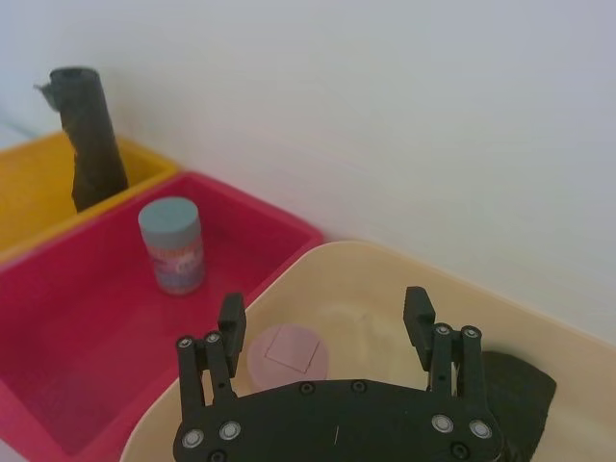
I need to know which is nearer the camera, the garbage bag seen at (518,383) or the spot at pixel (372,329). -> garbage bag seen at (518,383)
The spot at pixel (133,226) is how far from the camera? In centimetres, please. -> 35.6
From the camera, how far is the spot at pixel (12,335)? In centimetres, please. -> 30.0
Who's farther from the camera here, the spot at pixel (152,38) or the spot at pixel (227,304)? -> spot at pixel (152,38)
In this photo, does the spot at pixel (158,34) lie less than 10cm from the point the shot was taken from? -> No
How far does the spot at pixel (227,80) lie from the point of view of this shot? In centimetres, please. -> 32.2
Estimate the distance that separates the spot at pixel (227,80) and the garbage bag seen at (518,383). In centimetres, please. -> 32.9
